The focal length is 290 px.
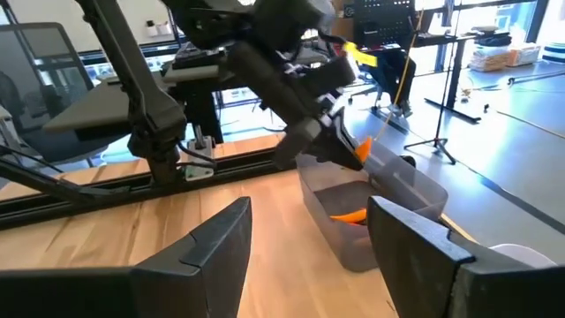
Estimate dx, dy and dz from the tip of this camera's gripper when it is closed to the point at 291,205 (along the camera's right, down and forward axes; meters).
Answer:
(-0.004, 0.056, 0.363)

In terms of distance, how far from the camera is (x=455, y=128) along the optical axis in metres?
2.691

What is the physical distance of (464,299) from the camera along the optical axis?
5.7 centimetres

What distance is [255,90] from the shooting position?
334mm

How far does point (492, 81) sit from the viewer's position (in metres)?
3.772

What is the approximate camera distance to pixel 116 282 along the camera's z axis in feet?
0.111

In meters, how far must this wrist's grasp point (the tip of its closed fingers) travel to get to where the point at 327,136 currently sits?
0.229

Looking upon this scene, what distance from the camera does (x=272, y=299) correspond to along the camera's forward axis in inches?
12.77

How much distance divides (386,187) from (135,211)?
16.86 inches

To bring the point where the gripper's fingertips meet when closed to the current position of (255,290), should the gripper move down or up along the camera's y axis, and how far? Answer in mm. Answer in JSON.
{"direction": "down", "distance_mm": 135}

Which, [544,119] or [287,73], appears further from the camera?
[544,119]

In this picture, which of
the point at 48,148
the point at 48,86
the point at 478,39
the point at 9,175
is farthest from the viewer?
the point at 478,39

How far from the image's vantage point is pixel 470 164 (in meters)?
2.124

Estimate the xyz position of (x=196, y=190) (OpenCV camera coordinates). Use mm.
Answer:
(-170, 57, 535)

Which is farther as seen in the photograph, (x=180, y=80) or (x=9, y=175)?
(x=180, y=80)

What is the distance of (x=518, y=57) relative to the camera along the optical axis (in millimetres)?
4161

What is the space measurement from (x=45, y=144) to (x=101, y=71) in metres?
1.011

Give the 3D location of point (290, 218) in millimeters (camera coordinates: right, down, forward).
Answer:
(5, 91, 443)

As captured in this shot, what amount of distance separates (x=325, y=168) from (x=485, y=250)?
0.464 m

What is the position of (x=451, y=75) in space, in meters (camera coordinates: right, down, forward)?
(1.694, -0.872, 2.937)

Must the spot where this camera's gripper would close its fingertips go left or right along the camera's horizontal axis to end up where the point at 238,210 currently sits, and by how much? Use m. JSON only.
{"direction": "left", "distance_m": 0.026}

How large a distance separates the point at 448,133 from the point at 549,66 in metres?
3.018

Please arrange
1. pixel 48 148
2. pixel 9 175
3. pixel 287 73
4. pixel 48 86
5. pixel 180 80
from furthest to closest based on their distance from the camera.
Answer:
pixel 48 86 > pixel 48 148 > pixel 180 80 > pixel 9 175 > pixel 287 73

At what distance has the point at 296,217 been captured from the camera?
1.459 feet

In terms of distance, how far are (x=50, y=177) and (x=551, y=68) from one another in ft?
18.558

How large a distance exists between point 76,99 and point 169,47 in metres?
0.880

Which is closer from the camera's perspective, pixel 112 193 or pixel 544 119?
pixel 112 193
